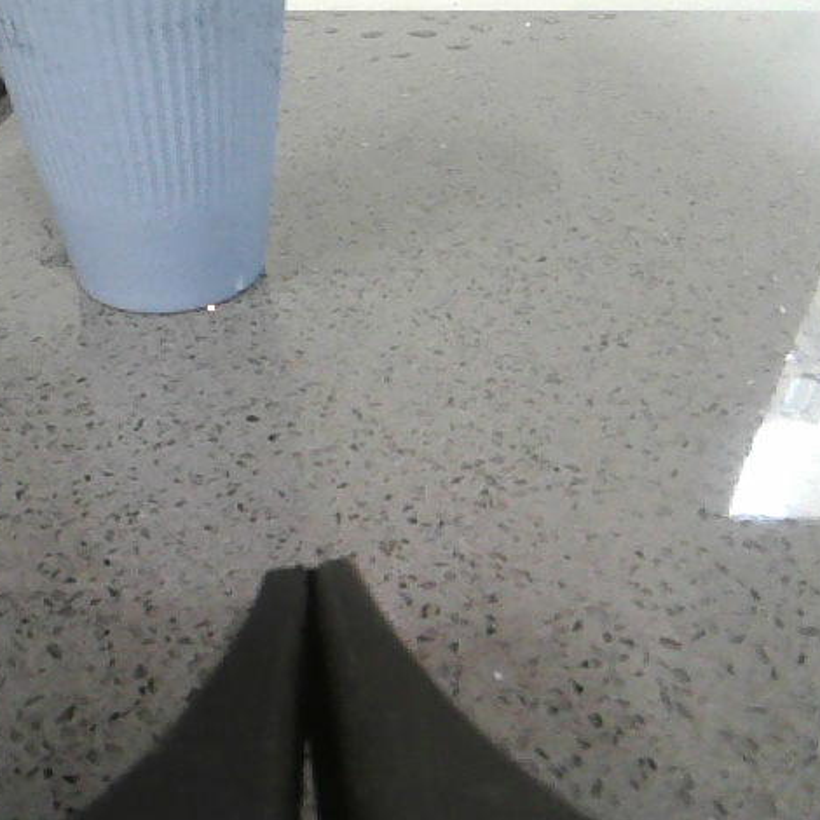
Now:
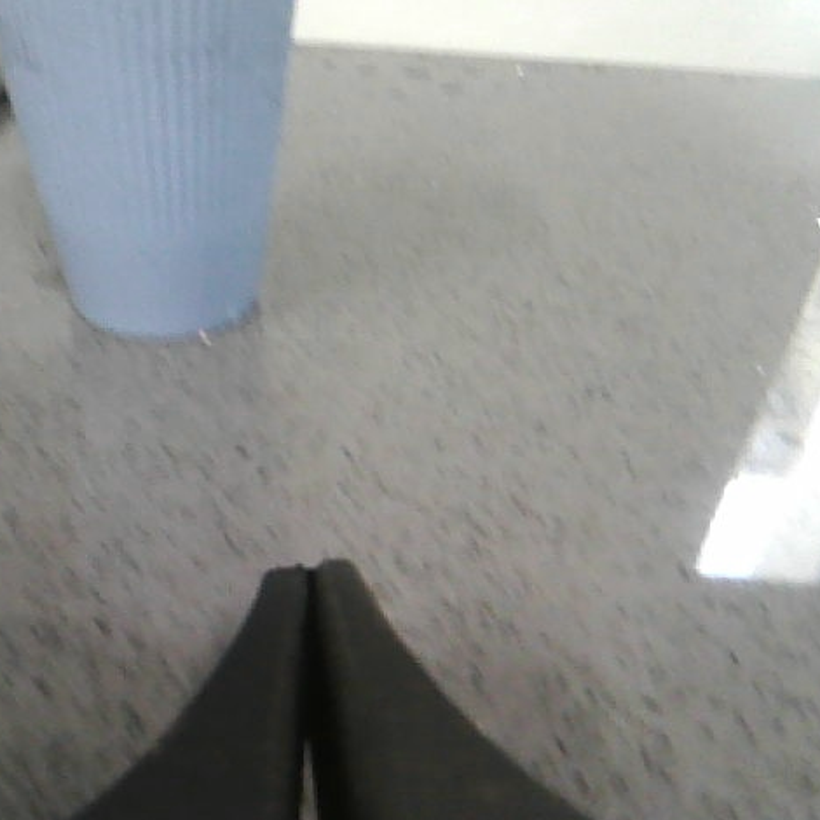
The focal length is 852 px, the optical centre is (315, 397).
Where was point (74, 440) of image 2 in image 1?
[82, 415]
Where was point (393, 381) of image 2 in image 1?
[402, 340]
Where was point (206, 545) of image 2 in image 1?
[216, 510]
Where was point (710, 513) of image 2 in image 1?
[732, 454]
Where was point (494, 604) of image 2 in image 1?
[509, 555]
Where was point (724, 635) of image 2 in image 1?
[749, 575]
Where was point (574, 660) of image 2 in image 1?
[592, 606]
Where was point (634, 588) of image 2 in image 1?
[653, 533]
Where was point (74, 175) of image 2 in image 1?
[66, 148]
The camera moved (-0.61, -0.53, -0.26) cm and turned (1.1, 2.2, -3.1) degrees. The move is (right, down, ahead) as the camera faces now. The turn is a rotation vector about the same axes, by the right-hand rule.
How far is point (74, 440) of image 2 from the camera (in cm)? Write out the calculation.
Same point in image 1: (82, 415)
Lens distortion: small
With the camera's turn undone = (82, 415) rotated by (-1.1, -2.2, 3.1) degrees = (45, 418)
Parallax in x = 45 - 74 = -29 px
Pixels from centre = 45 - 315 = -270 px
Depth = (focal length · move right - pixels from centre · move ahead) / parallax = (852 · (-0.61) - (-270) · (-0.26)) / (-29) = (-519.72 - 70.2) / (-29) = -589.92 / (-29) = 20.3 cm
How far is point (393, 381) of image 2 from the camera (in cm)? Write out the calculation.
Same point in image 1: (402, 340)
Lens distortion: small
With the camera's turn undone = (402, 340) rotated by (-1.1, -2.2, 3.1) degrees = (371, 360)
Parallax in x = 371 - 393 = -22 px
Pixels from centre = 371 - 315 = 56 px
Depth = (focal length · move right - pixels from centre · move ahead) / parallax = (852 · (-0.61) - 56 · (-0.26)) / (-22) = (-519.72 - (-14.56)) / (-22) = -505.16 / (-22) = 23.0 cm
